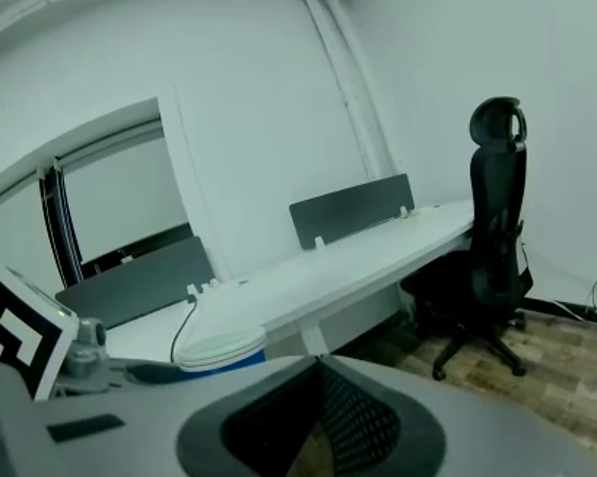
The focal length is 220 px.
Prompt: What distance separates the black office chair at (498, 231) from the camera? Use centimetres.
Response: Around 71 centimetres.

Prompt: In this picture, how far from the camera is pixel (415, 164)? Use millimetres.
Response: Maybe 1308 millimetres.

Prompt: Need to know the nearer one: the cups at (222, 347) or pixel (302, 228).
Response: The cups at (222, 347) is closest.

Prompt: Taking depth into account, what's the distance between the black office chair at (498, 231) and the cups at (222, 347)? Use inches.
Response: The distance is about 42 inches.

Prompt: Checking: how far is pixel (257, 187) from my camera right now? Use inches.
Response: Roughly 45 inches from the viewpoint.

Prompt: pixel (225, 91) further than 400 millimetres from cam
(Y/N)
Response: Y

